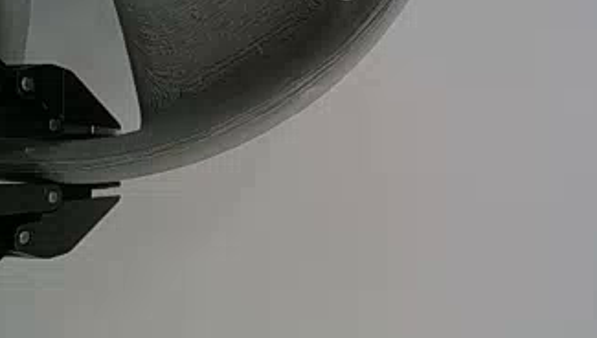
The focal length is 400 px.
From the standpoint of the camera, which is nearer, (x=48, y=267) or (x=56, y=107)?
(x=56, y=107)

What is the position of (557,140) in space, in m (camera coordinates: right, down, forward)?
(0.163, -0.018, 0.256)

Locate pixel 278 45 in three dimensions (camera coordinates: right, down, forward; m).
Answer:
(-0.007, -0.045, 0.144)

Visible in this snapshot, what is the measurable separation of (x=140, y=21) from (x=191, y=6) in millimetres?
20

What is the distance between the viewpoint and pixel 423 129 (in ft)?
0.817

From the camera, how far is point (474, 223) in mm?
252

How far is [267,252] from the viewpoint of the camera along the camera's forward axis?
0.792 ft

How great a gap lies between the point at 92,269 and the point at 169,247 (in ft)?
0.158

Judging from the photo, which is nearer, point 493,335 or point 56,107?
point 56,107

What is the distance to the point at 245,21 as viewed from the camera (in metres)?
0.146

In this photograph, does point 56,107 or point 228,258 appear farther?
point 228,258

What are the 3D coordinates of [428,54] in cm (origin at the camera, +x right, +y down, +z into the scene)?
(8.1, -7.2, 24.9)

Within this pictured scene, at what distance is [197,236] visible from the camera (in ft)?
0.780

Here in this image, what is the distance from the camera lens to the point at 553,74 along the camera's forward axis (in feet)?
0.839

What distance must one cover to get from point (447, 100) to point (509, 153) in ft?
0.170

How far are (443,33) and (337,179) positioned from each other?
113 mm

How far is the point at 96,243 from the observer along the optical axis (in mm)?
233

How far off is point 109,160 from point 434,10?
0.217 m

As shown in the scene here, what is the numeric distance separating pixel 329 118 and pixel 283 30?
105mm

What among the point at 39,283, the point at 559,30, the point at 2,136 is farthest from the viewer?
the point at 559,30

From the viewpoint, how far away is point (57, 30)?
0.752 feet

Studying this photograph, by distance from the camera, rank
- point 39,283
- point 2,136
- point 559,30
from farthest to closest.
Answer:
point 559,30 → point 39,283 → point 2,136

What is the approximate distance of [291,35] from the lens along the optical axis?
14.3cm
